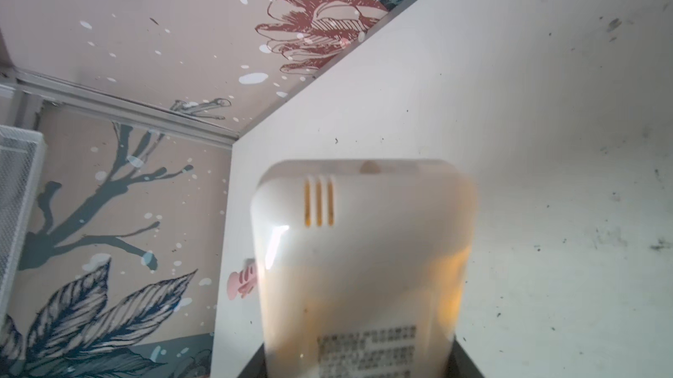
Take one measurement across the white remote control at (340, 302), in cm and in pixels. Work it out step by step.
Physical size ≈ 5.1 cm
Opposite edges: (260, 302), (460, 302)
Size in the image = 460 − 260 = 200 px
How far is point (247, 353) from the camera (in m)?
0.489
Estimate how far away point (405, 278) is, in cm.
6.6
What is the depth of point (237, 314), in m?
0.547
